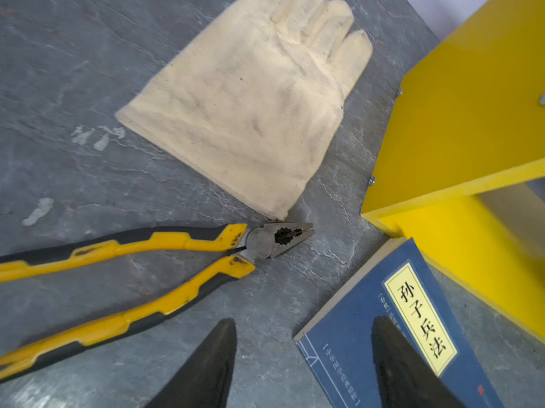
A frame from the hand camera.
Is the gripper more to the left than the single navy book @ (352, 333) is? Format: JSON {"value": true}
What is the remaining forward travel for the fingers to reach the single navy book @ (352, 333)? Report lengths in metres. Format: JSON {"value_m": 0.056}
